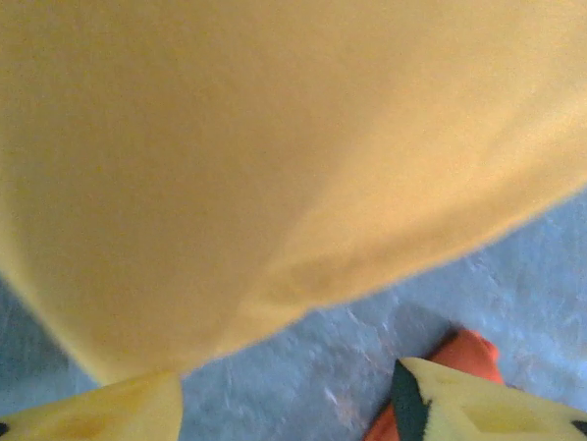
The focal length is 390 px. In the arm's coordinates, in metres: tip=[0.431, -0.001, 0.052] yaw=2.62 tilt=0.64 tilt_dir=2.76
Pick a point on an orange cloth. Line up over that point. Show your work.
Orange cloth: pixel (469, 354)
Spot straight below the gripper: (221, 318)
Gap right in the image ≈ 0.126 m
Gap up in the image ≈ -0.063 m
Image right, in the arm's axes = (cos(yaw), sin(yaw)) = (cos(2.62), sin(2.62)) = (-0.867, 0.498)
Image up, in the arm's axes = (-sin(yaw), cos(yaw)) = (-0.498, -0.867)
Move = gap right * image right + gap up * image up = 0.126 * (-0.867, 0.498) + (-0.063) * (-0.498, -0.867) = (-0.078, 0.117) m
New position = tip + move = (0.431, -0.001) + (-0.078, 0.117) = (0.353, 0.116) m
Length of the move = sqrt((-0.078)^2 + 0.117^2) = 0.141 m
Lined up already (within 0.02 m)? 0.141 >= 0.02, so no
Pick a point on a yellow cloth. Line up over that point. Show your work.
Yellow cloth: pixel (201, 171)
Spot straight below the gripper: (221, 318)
Gap right in the image ≈ -0.002 m
Gap up in the image ≈ 0.045 m
Image right, in the arm's axes = (cos(yaw), sin(yaw)) = (cos(2.62), sin(2.62)) = (-0.867, 0.498)
Image up, in the arm's axes = (-sin(yaw), cos(yaw)) = (-0.498, -0.867)
Move = gap right * image right + gap up * image up = -0.002 * (-0.867, 0.498) + 0.045 * (-0.498, -0.867) = (-0.021, -0.040) m
New position = tip + move = (0.431, -0.001) + (-0.021, -0.040) = (0.410, -0.041) m
Length of the move = sqrt((-0.021)^2 + (-0.040)^2) = 0.045 m
Lined up already (within 0.02 m)? 0.045 >= 0.02, so no
